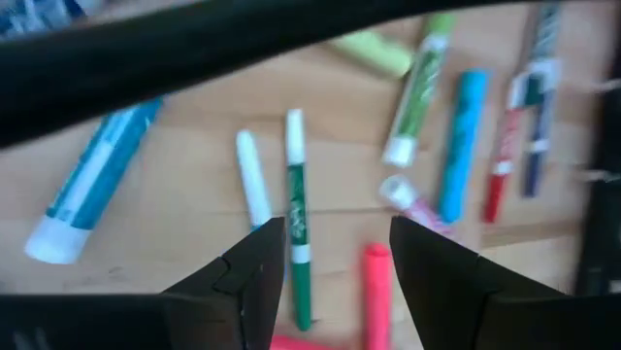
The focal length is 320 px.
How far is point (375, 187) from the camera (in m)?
0.22
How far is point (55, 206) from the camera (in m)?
0.12
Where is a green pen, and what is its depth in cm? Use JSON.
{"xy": [298, 228], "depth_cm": 18.8}
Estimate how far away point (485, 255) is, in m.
0.30
